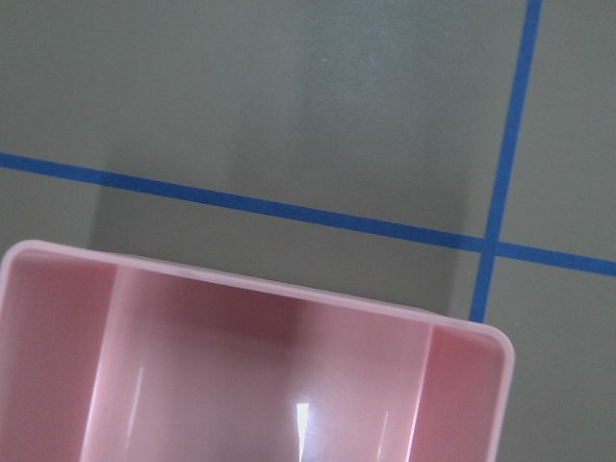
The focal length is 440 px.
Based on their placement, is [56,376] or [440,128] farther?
[440,128]

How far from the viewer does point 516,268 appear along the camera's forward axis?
311 mm

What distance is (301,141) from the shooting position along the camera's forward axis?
31.6cm

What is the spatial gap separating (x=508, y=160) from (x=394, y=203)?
86 mm

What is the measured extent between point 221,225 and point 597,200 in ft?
0.866

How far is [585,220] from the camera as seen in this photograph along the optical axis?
1.018 feet

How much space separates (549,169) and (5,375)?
35.3 cm

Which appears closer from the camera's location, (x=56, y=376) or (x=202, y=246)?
(x=56, y=376)

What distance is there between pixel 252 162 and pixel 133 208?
0.091 m

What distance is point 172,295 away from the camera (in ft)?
1.025

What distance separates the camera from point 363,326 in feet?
1.015

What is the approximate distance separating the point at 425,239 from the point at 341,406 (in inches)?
5.14

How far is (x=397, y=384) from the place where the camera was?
0.308 meters

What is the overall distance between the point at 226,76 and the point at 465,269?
21.7 centimetres

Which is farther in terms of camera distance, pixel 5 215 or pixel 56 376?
pixel 5 215

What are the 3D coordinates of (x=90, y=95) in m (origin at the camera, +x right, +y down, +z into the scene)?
(-0.157, -0.096, 0.319)

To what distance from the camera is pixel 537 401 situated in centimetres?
30.9

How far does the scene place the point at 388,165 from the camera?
0.314 m

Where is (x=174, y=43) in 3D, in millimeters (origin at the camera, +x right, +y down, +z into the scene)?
(-96, -133, 319)

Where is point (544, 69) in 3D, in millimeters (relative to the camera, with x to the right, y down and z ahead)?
(166, -113, 313)

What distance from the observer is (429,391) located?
30.2cm
